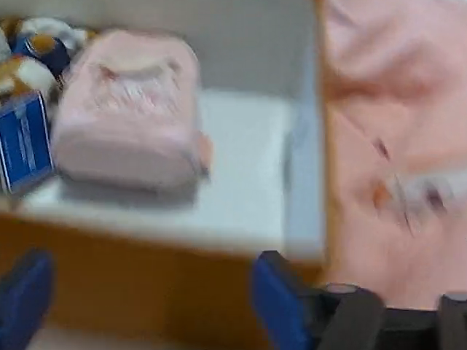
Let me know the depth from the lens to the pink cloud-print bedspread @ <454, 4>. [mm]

Looks like 399 millimeters.

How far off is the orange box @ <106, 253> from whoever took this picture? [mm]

223 millimeters.

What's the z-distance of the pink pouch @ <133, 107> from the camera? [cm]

I'd say 33.6 centimeters.

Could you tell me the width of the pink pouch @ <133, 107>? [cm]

Best guess: 8.9 centimeters.

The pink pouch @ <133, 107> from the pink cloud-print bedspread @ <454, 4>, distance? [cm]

About 28.5 centimeters.

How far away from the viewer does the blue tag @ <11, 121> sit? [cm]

Close to 33.0 centimeters.

